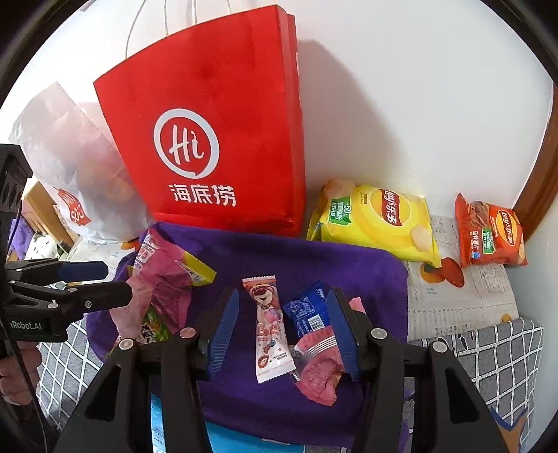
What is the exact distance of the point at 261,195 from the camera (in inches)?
8.56

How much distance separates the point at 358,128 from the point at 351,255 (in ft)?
0.546

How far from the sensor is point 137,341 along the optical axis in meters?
0.149

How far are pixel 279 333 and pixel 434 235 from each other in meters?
0.285

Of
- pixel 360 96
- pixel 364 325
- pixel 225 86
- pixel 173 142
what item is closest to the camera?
pixel 364 325

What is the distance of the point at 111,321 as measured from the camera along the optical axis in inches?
7.38

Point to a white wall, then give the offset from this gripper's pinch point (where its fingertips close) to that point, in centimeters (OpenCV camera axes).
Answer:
(419,104), offset (17.4, -20.8, 6.7)

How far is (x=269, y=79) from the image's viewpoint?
4.93 inches

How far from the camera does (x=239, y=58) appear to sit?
0.114m

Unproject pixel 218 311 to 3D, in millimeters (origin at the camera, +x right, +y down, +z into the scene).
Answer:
(-30, 34, 91)

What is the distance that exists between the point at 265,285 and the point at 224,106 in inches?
7.24

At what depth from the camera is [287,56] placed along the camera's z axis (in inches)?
4.66

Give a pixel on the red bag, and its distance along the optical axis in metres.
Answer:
[223,139], 0.176 metres

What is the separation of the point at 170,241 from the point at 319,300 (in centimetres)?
22.9

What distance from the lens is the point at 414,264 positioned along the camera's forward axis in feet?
0.830

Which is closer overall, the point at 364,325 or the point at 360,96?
the point at 364,325

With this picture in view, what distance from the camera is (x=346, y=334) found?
0.083 meters

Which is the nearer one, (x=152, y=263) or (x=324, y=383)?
(x=324, y=383)

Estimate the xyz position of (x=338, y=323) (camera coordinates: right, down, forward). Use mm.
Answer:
(27, 41, 95)

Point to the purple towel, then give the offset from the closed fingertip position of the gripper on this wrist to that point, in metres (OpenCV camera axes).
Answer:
(348, 271), offset (0.073, 0.002, 0.103)
